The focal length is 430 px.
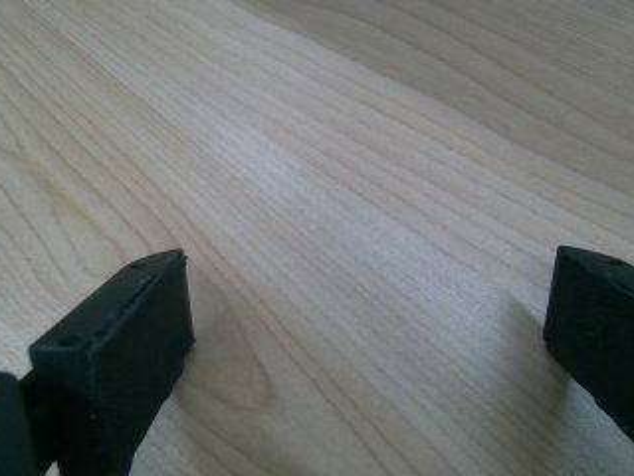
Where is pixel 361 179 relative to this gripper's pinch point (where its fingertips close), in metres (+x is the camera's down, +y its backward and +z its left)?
(-0.023, -0.010, 0.000)

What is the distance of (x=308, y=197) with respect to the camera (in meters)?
0.119

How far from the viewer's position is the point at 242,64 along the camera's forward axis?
0.477ft

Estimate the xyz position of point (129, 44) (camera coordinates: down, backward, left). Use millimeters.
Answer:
(-67, -151, 65)

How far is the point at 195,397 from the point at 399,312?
5.0cm

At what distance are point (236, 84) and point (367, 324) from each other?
89mm

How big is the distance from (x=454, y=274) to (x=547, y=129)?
59 mm

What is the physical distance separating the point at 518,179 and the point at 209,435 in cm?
10.3

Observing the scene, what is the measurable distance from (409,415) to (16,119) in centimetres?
14.2

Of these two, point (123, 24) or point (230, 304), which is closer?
point (230, 304)

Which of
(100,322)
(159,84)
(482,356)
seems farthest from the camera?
(159,84)

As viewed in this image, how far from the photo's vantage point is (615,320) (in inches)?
2.64

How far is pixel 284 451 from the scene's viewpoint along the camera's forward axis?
0.089 metres

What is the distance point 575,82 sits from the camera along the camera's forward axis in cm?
13.8

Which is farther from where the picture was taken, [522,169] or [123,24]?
[123,24]

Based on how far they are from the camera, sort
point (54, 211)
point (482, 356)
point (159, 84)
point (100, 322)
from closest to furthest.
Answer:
point (100, 322) → point (482, 356) → point (54, 211) → point (159, 84)

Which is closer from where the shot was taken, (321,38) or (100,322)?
(100,322)

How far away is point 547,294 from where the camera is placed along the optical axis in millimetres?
104

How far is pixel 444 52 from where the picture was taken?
0.146m

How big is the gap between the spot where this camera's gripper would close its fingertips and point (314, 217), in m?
0.018

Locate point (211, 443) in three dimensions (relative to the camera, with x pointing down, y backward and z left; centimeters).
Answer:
(4.3, -9.0, 2.2)

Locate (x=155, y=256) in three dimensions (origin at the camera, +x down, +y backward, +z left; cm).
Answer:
(0.4, -8.4, 3.1)

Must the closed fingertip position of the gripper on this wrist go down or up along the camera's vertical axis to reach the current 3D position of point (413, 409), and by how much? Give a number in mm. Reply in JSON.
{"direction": "down", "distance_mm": 31}

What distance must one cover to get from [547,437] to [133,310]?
8.6cm

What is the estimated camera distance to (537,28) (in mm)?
151

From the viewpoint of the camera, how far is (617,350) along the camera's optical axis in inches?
2.64

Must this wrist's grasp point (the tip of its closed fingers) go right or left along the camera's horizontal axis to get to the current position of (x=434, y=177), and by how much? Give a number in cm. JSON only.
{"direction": "right", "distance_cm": 2.1}
